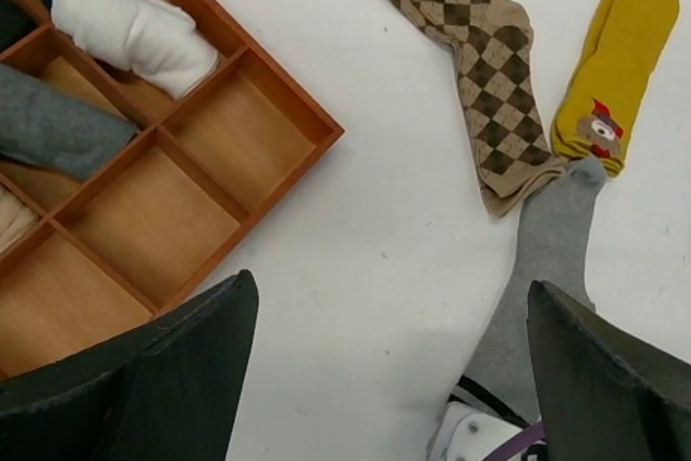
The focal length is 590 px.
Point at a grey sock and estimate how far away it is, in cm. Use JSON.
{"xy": [38, 126], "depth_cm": 33.4}
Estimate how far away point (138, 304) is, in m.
0.389
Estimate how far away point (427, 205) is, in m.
0.494
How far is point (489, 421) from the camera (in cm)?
33.0
